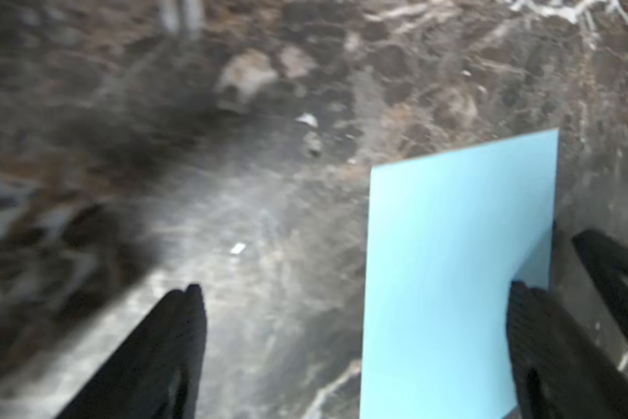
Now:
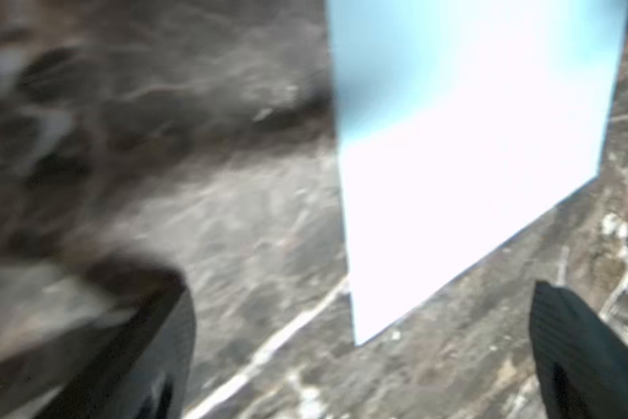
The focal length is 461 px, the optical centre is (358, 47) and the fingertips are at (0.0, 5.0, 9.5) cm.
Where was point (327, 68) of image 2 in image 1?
[287, 208]
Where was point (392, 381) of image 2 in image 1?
out of view
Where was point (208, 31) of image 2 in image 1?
[199, 184]
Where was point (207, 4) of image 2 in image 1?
[200, 163]
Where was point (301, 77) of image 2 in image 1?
[267, 215]
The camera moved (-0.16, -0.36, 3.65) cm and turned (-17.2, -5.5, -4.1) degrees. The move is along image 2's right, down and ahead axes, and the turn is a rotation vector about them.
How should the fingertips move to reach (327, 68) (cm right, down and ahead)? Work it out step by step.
In image 1: (287, 208)
Lens distortion: small, but non-square pixels can throw off triangulation
Depth by eye ~ 9.7 cm
Right of the camera = (x - centre x) * depth / focal length = (327 - 358) * 9.7 / 461 = -0.7 cm
Down from the camera = (y - centre y) * depth / focal length = (68 - 47) * 9.7 / 461 = 0.4 cm
Offset = (right, down, depth) - fingertips = (-0.7, 0.4, 9.7) - (0.0, 5.0, 9.5) = (-0.7, -4.6, 0.2) cm
If I closed now, would that point be between the fingertips? no
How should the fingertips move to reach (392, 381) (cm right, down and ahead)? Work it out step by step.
In image 1: out of view, so can't triangulate
Depth by eye ~ 15.3 cm
Right of the camera ~ 1.1 cm
Down from the camera ~ 10.4 cm
Offset = (right, down, depth) - fingertips = (1.1, 10.4, 15.3) - (0.0, 5.0, 9.5) = (1.1, 5.4, 5.8) cm
If I closed now, would that point be between the fingertips? no
